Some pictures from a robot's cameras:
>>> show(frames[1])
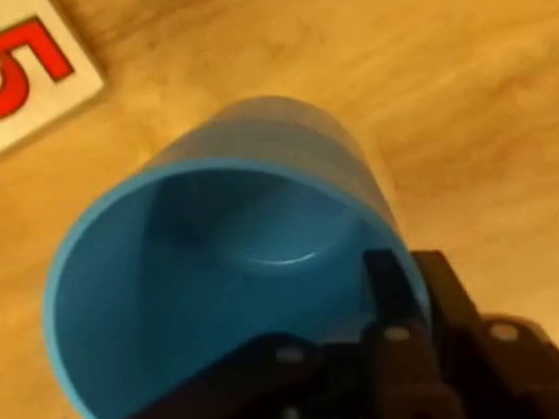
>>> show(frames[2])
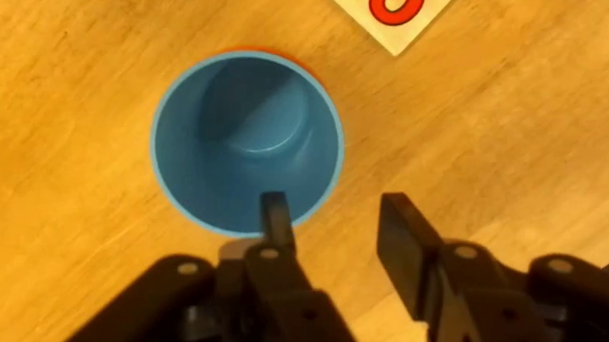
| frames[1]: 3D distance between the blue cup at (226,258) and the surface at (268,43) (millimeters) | 85 |
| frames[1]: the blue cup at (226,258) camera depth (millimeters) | 222 |
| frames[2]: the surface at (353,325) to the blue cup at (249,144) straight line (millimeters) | 145 |
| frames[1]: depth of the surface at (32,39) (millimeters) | 246 |
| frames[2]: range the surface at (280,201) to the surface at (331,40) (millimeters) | 172 |
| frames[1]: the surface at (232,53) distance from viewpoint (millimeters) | 266 |
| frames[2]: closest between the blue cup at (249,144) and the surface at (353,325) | blue cup at (249,144) |
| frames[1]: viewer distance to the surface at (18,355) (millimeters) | 302 |
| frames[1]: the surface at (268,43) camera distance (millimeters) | 266 |
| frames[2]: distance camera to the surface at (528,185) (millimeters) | 345 |
